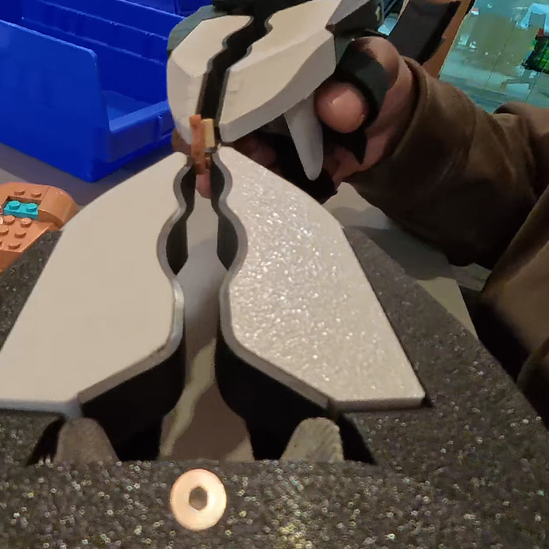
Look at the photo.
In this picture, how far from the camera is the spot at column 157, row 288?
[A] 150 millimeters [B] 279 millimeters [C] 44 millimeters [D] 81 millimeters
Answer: D
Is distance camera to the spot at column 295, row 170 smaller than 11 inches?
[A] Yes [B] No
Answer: A
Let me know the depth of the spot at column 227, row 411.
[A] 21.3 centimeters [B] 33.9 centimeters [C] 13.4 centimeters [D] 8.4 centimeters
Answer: A
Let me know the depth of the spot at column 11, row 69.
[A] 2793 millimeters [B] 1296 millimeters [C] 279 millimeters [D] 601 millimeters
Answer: C
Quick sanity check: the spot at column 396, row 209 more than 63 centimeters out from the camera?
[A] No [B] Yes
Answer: A
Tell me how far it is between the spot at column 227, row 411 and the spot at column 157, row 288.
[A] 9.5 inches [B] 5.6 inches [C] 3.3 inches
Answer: B
